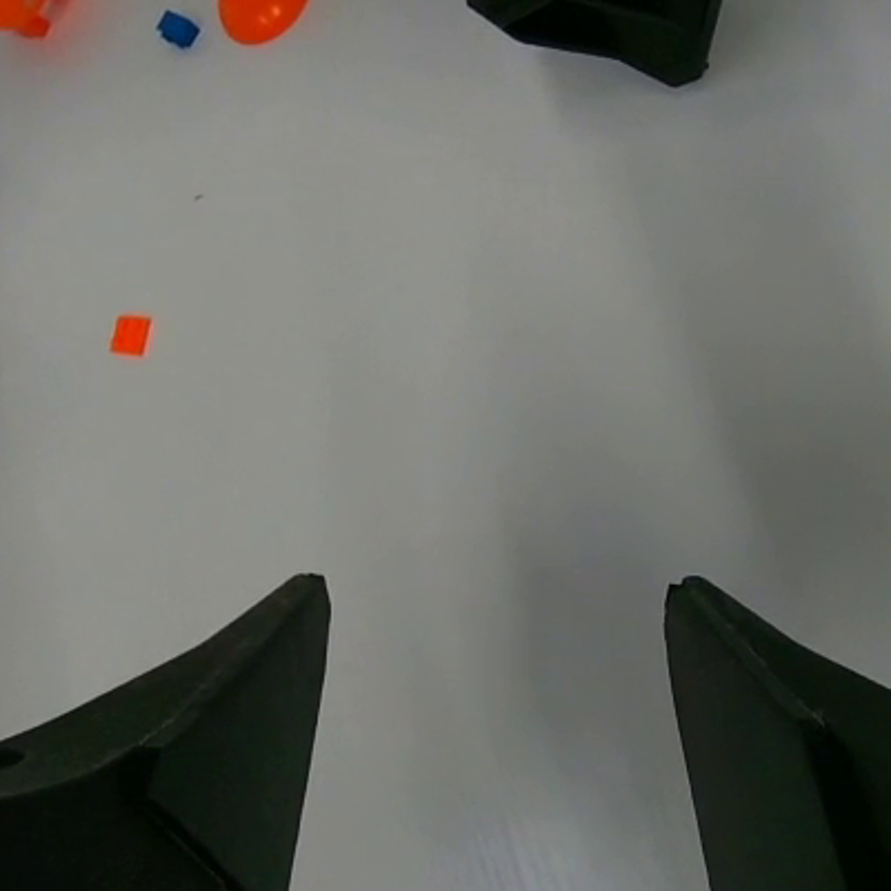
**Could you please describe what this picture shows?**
The picture shows a pale grey-white surface with two dark gripper fingers at the bottom, and a few small orange-red and blue items and part of a dark object towards the top.

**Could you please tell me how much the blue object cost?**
Sorry, the photo can't show its price.

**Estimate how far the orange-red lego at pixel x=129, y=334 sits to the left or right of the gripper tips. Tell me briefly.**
153 mm left, roughly.

